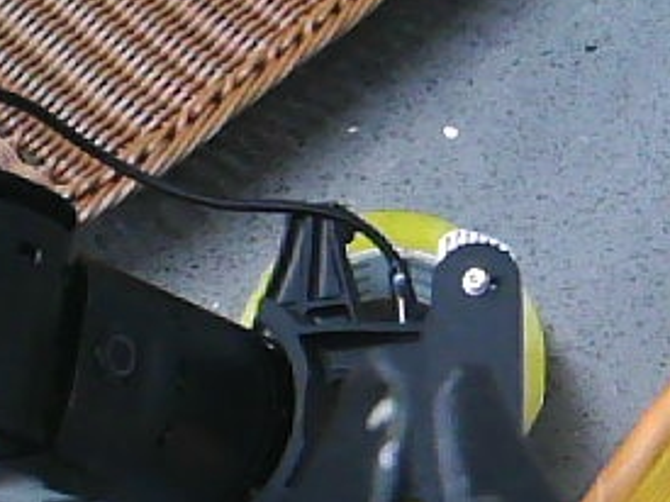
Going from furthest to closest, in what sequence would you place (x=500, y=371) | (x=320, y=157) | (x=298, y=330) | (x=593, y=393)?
(x=320, y=157) > (x=593, y=393) > (x=298, y=330) > (x=500, y=371)

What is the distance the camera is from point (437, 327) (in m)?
0.272

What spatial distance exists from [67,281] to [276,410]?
7.6 cm

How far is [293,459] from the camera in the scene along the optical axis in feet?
1.019

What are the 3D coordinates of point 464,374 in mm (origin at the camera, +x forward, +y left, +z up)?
(110, -12, -11)

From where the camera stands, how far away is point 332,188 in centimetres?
51.0

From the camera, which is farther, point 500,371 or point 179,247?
point 179,247

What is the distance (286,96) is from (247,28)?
3.5 centimetres

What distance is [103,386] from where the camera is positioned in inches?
10.33

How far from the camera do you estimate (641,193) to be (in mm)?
514

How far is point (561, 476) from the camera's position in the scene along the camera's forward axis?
1.498 ft

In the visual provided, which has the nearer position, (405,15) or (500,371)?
(500,371)

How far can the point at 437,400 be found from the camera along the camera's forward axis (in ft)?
0.341

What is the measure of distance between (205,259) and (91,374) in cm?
23.4

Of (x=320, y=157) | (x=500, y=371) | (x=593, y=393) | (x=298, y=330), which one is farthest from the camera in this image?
(x=320, y=157)

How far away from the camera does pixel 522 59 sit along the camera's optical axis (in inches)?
21.36

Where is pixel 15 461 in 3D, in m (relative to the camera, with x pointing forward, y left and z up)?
(0.244, 0.062, -0.040)

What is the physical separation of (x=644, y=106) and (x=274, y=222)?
0.178 metres

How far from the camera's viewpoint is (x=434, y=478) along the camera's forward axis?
0.093m

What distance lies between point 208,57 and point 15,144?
3.52 inches

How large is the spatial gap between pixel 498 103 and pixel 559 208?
0.189ft

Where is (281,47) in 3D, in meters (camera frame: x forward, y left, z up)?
(0.460, 0.021, 0.079)

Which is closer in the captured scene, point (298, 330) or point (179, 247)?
point (298, 330)
